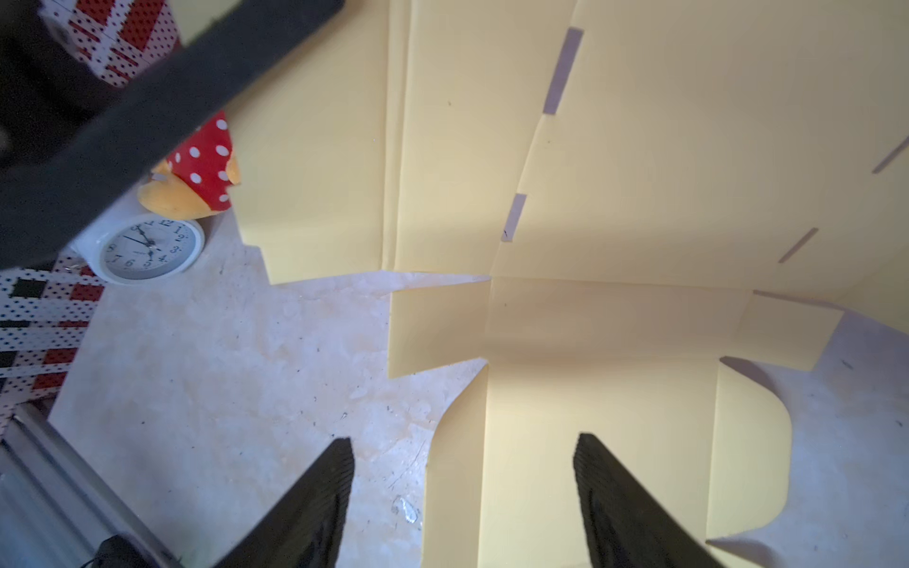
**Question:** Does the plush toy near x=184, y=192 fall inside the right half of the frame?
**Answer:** no

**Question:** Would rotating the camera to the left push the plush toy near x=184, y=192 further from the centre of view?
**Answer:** no

